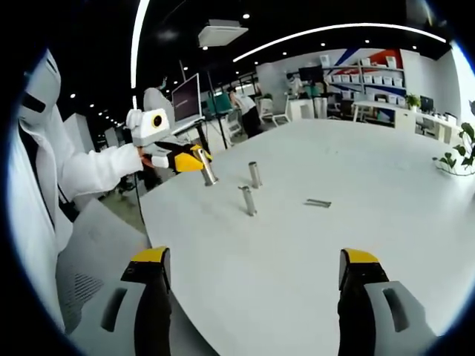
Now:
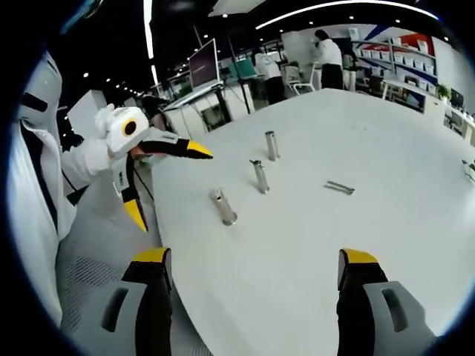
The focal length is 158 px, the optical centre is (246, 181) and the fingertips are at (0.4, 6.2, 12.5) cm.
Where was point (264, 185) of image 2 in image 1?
[252, 209]
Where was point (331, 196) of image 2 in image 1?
[312, 212]
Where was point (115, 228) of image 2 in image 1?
[111, 250]
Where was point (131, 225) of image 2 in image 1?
[125, 248]
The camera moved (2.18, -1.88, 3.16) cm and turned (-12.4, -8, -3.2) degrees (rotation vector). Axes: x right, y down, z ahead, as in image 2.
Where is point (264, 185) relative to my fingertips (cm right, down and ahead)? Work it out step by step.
In image 1: (252, 209)
Lens distortion: small
Without the rotation = (252, 209) rotated by (12.4, 8, 3.2) degrees = (274, 176)
Parallax in x = 274 − 264 = 10 px
Pixels from centre = 274 − 246 = 28 px
Depth = (focal length × move right − pixels from centre × move ahead) ÷ parallax = (158 × 2.18 − 28 × 3.16) ÷ 10 = (344.44 − 88.48) ÷ 10 = 255.96 ÷ 10 = 25.6 cm
Right of the camera = (x − centre x) × depth ÷ focal length = (264 − 246) × 25.6 ÷ 158 = 2.9 cm
Down from the camera = (y − centre y) × depth ÷ focal length = (185 − 181) × 25.6 ÷ 158 = 0.6 cm
From the fingertips = (right, down, depth) − fingertips = (2.9, 0.6, 25.6) − (0.4, 6.2, 12.5) = (2.5, -5.6, 13.1) cm
Between the fingers? no
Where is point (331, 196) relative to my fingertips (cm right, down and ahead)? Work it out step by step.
In image 1: (312, 212)
Lens distortion: noticeable, but triangulation still works here
Without the rotation = (312, 212) rotated by (12.4, 8, 3.2) degrees = (337, 183)
Parallax in y = 183 − 196 = -13 px
Pixels from centre = 183 − 181 = 2 px
Depth = (focal length × move down − pixels from centre × move ahead) ÷ parallax = (158 × (-1.88) − 2 × 3.16) ÷ (-13) = (-297.04 − 6.32) ÷ (-13) = -303.36 ÷ (-13) = 23.3 cm
Right of the camera ≈ 14.0 cm
Down from the camera ≈ 2.4 cm
From the fingertips = (right, down, depth) − fingertips = (14.0, 2.4, 23.3) − (0.4, 6.2, 12.5) = (13.6, -3.8, 10.8) cm
Between the fingers? no
